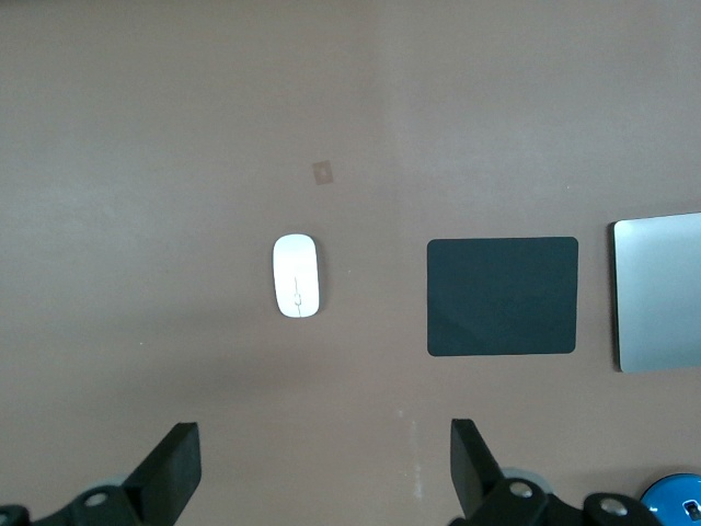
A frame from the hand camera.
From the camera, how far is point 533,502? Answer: Looks like 0.099 meters.
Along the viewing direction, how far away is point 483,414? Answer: Estimated at 0.601 meters.
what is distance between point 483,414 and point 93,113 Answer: It's about 0.675 meters.
